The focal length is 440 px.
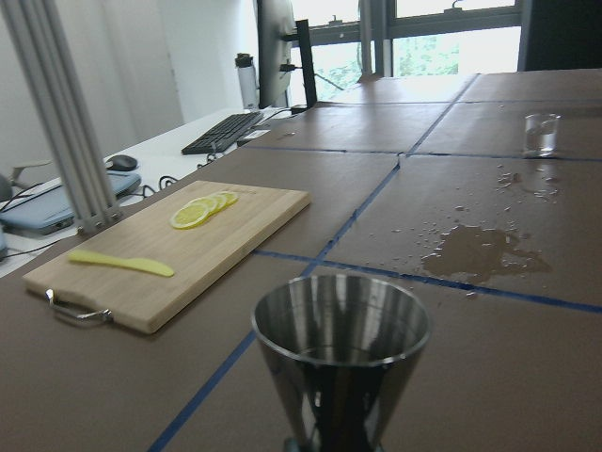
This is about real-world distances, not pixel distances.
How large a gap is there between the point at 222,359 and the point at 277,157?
576mm

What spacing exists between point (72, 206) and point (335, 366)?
0.609m

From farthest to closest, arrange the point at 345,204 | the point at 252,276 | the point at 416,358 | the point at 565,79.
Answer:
the point at 565,79 > the point at 345,204 > the point at 252,276 > the point at 416,358

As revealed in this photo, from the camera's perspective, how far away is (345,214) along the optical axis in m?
0.635

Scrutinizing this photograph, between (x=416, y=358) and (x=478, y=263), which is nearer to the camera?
(x=416, y=358)

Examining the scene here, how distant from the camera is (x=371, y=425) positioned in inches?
7.03

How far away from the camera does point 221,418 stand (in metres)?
0.340

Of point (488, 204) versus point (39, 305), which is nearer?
point (39, 305)

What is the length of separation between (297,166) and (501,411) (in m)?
0.608

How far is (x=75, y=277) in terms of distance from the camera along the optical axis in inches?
20.91

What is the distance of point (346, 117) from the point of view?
1.144 metres

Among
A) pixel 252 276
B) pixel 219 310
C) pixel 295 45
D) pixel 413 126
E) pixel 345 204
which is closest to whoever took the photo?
pixel 219 310

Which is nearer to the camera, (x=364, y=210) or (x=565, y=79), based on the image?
(x=364, y=210)

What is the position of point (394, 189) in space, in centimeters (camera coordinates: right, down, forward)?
(14.6, -6.1, 68.7)

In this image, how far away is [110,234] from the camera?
0.630 m

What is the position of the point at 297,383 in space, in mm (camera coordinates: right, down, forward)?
(-2, 62, 175)

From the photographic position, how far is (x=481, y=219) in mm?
566

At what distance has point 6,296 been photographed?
550 mm

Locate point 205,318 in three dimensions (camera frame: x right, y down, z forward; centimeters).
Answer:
(-10.0, 9.4, 45.6)

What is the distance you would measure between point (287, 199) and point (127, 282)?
0.864 feet

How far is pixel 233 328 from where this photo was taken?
436mm

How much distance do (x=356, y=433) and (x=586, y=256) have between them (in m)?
0.406

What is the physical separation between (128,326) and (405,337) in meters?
0.350
